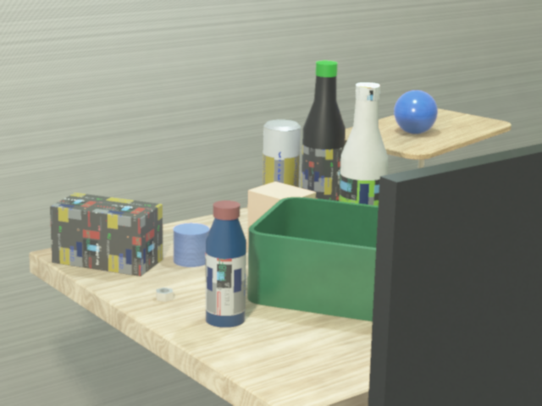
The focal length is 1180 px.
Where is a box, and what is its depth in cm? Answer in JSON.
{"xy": [107, 233], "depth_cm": 146.5}
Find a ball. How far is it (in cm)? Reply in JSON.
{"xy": [416, 112], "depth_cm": 169.0}
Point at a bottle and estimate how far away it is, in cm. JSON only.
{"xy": [323, 136], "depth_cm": 162.2}
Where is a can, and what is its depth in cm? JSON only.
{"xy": [281, 152], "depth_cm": 167.4}
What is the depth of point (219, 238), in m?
1.294
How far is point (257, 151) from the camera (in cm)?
218.5
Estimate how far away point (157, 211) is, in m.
1.490
